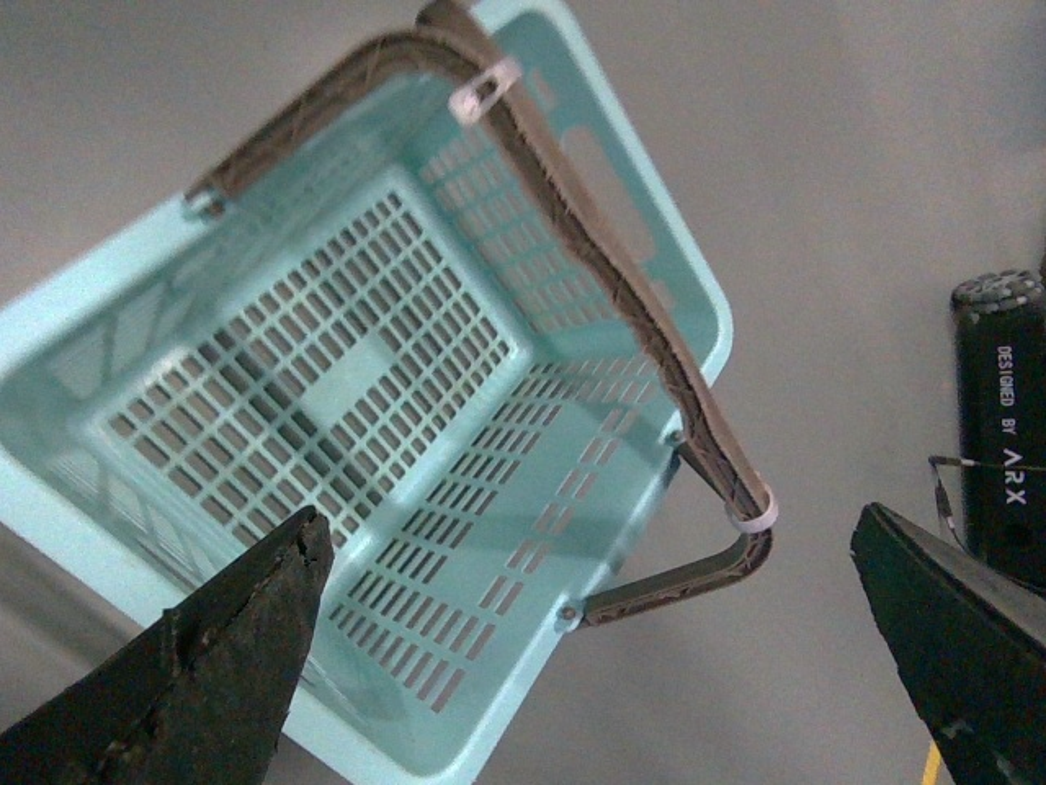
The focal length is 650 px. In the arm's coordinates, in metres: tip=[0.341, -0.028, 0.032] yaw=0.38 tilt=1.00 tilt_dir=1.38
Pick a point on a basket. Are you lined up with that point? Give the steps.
Basket: at (692, 311)
Spot straight below the gripper: (152, 548)
Error right in the image ~ 0.317 m
Error up in the image ~ 0.186 m
Image right, in the arm's axes = (cos(yaw), sin(yaw)) = (cos(0.38), sin(0.38)) = (0.929, 0.371)
Image up, in the arm's axes = (-sin(yaw), cos(yaw)) = (-0.371, 0.929)
Move = error right * image right + error up * image up = 0.317 * (0.929, 0.371) + 0.186 * (-0.371, 0.929) = (0.225, 0.290) m
Goal = tip + move = (0.341, -0.028) + (0.225, 0.290) = (0.566, 0.262) m
Length of the move = sqrt(0.225**2 + 0.290**2) = 0.367 m
Lined up (within 0.02 m)? 0.367 >= 0.02, so no
